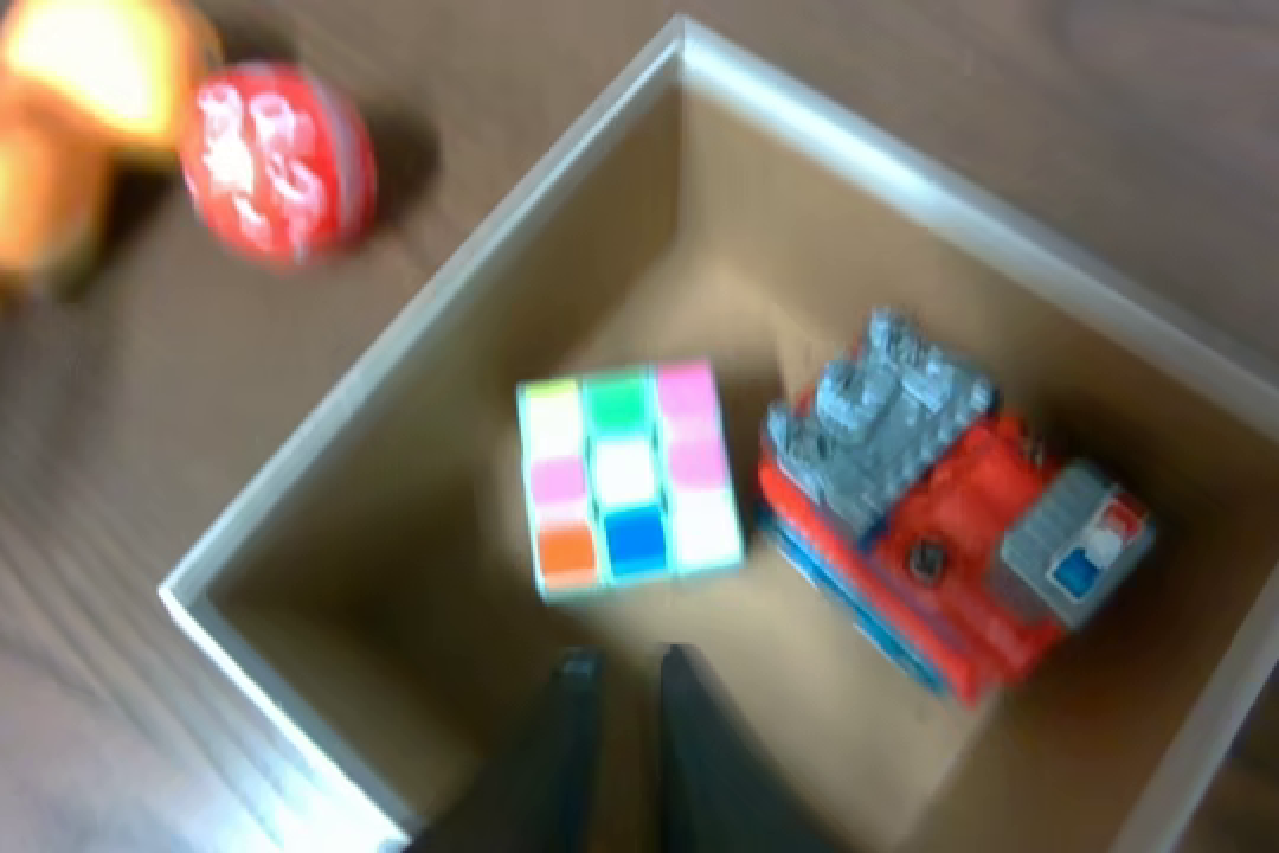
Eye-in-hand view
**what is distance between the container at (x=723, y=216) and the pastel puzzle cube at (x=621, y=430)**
Approx. 8.8 cm.

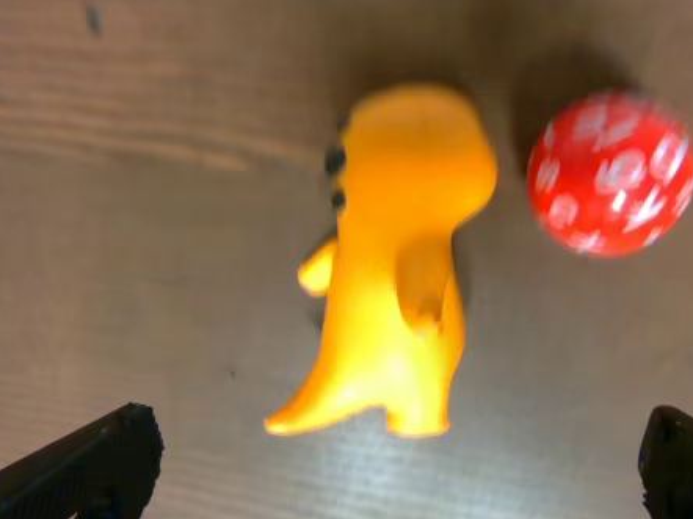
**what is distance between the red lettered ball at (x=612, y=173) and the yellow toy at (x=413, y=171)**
Approx. 7.1 cm.

